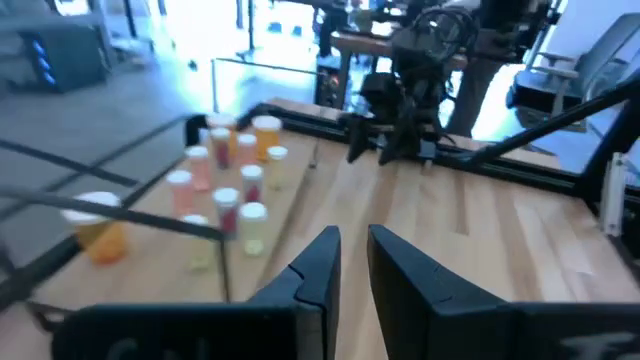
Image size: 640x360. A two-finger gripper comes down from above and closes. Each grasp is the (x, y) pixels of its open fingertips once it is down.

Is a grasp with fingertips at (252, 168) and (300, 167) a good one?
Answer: Yes

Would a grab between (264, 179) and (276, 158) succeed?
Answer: Yes

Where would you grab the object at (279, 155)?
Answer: [[257, 169], [296, 169]]

